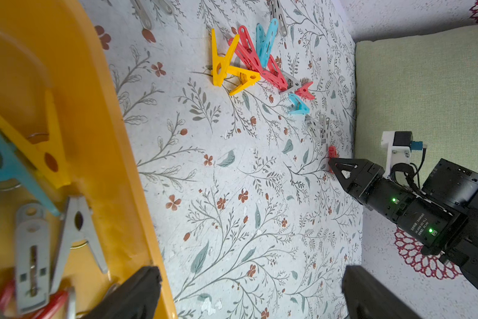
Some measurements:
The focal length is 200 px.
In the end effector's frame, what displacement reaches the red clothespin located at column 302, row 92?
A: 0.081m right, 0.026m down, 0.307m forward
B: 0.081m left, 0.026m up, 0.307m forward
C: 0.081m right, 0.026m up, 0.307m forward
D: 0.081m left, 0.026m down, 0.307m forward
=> C
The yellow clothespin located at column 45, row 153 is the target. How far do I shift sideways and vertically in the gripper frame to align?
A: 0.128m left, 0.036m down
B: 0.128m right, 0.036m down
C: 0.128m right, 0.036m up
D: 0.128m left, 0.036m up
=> D
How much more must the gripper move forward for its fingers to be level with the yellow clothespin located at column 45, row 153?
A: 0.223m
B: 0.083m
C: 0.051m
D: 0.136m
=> C
